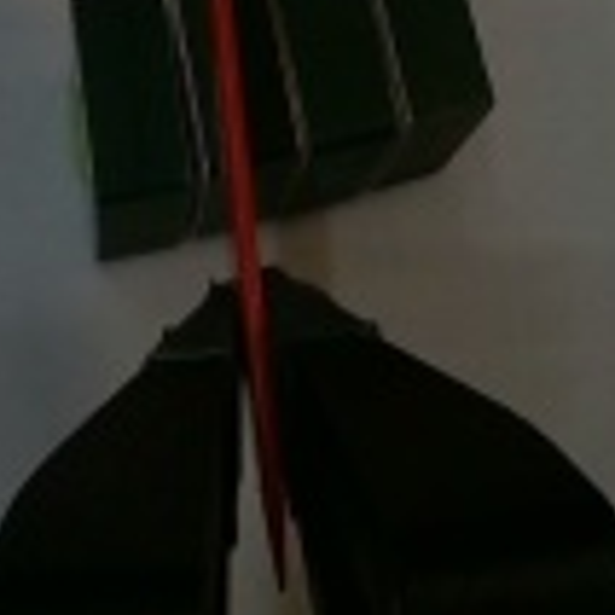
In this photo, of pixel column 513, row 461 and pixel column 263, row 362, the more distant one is pixel column 263, row 362.
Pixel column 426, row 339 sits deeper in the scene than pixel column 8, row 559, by 127 mm.
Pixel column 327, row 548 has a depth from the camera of 116 mm.
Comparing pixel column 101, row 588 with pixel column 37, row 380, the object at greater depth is pixel column 37, row 380.
